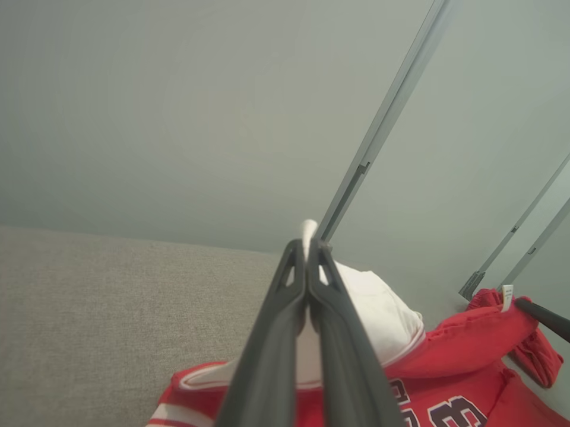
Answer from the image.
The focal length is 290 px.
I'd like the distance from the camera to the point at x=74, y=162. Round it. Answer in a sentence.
It's 0.51 meters away.
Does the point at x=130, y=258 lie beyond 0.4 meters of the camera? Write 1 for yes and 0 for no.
0
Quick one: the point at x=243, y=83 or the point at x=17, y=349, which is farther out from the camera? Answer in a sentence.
I'd go with the point at x=243, y=83.
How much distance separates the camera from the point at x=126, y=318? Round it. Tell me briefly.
0.22 meters or so.
